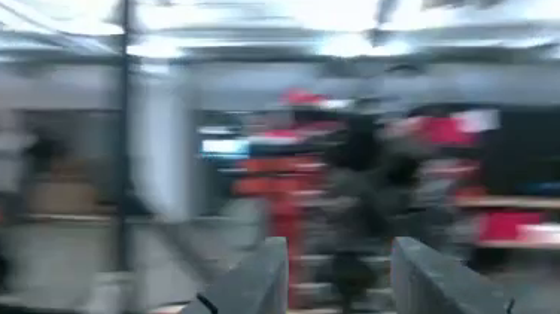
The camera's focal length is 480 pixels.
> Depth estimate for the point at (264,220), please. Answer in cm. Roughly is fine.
260
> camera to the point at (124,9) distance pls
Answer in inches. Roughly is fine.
30
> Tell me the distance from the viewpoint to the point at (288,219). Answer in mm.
2575
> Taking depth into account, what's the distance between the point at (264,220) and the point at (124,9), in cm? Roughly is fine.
192
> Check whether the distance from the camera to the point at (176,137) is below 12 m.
Yes
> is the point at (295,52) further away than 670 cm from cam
No
